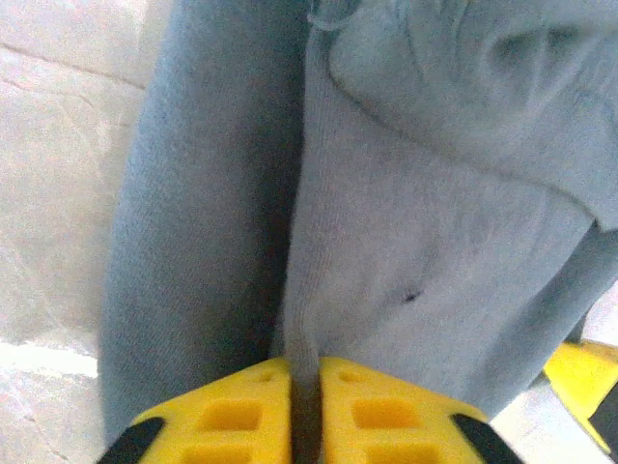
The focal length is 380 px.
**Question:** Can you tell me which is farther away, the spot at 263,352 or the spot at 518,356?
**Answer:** The farther one is the spot at 518,356.

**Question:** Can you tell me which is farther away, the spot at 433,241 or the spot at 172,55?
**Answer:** The farther one is the spot at 433,241.

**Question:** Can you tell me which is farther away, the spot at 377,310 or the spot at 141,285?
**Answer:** The farther one is the spot at 377,310.

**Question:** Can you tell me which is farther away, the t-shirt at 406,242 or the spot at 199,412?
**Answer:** The farther one is the t-shirt at 406,242.

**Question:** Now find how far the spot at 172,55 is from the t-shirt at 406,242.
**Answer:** Estimated: 81 mm.

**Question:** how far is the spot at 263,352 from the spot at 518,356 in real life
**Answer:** Close to 137 mm.

